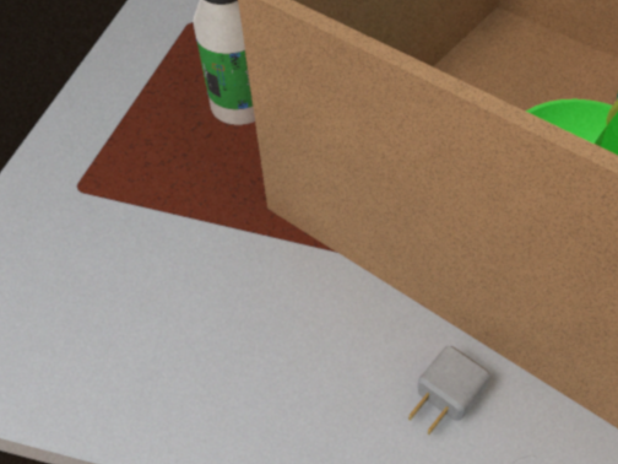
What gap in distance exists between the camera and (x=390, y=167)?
36.2 cm

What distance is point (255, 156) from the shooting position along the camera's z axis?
1.694 ft

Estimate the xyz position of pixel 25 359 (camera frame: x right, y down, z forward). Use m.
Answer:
(-0.167, 0.075, 0.424)

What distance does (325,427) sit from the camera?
1.275 feet

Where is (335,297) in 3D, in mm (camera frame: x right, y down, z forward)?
(17, 41, 440)

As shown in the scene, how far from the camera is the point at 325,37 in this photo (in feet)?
1.085

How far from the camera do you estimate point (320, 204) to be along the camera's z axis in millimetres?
434

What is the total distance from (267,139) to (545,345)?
7.80 inches

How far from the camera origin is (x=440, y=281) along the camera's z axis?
1.316 feet

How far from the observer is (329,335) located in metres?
0.424

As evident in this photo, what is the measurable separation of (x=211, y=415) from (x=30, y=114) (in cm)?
53.1

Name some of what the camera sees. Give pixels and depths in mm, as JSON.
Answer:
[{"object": "bottle", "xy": [223, 42], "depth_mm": 478}, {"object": "charger", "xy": [451, 384], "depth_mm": 379}]

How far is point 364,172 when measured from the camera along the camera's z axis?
381 mm
